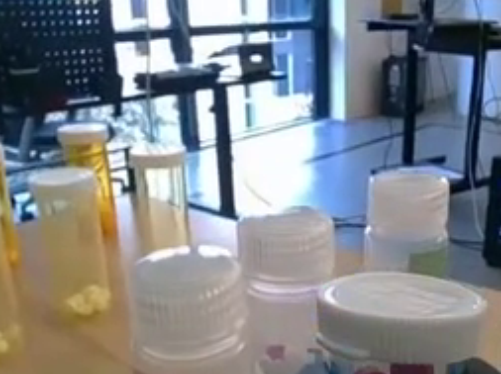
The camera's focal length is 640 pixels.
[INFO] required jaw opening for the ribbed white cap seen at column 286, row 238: 1.2 inches.
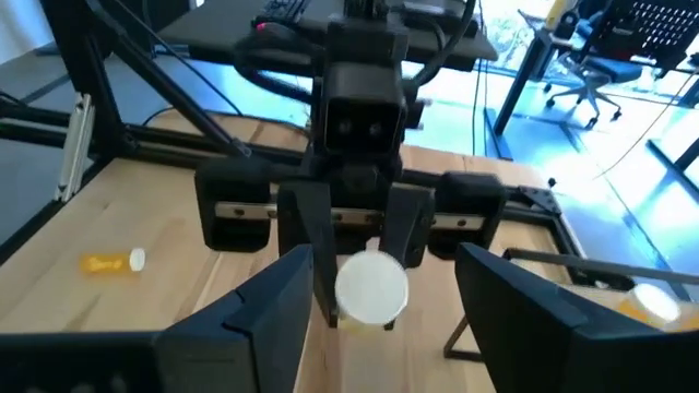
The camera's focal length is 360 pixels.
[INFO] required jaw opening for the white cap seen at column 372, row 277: 1.1 inches.
